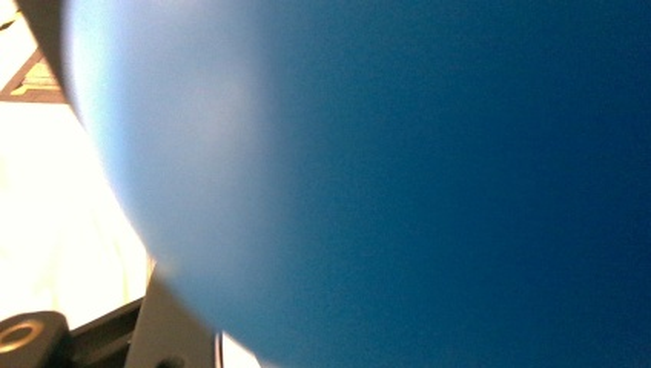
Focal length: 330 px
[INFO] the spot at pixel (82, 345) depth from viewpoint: 3.1 inches
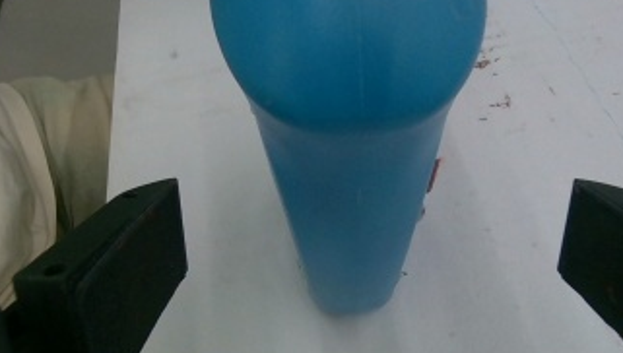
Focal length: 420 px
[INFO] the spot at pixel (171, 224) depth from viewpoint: 3.6 inches
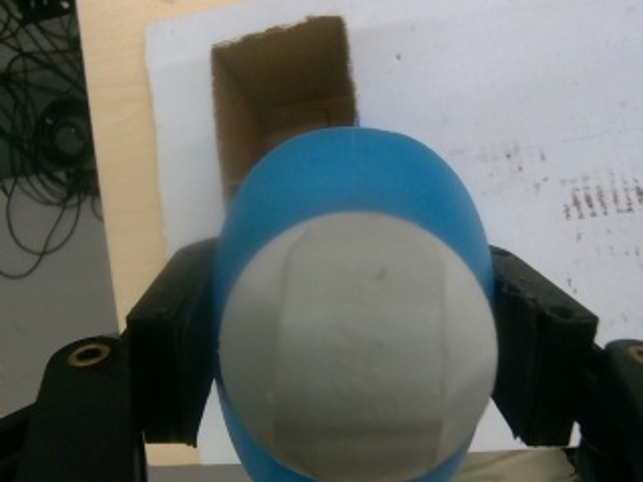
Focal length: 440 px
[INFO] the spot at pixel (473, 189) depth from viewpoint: 17.4 inches
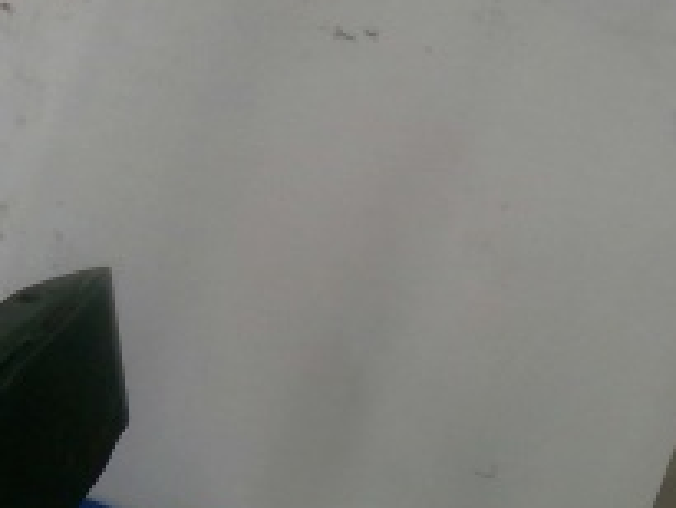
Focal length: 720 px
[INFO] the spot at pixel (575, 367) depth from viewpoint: 9.8 inches
